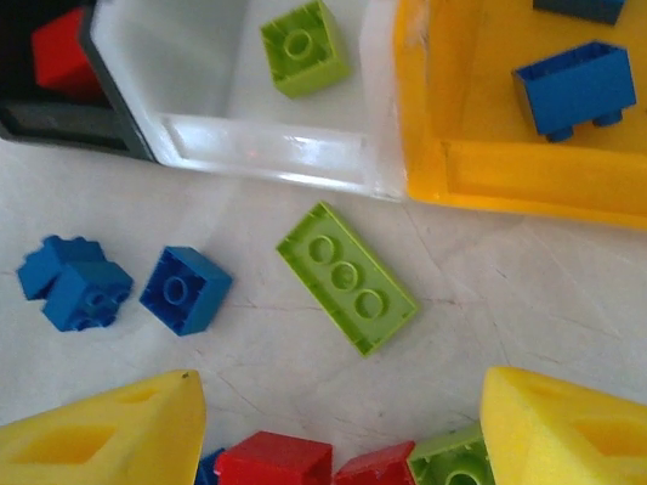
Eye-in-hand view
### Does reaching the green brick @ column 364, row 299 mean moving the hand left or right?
Right

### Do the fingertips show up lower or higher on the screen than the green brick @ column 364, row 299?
Lower

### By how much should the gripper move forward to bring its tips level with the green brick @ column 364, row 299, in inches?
3.9 inches

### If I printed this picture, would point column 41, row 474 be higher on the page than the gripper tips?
No

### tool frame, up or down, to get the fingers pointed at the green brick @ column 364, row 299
Down

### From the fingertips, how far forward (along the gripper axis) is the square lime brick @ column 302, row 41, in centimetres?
16.0 centimetres

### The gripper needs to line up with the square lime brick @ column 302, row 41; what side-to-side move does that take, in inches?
0.6 inches left

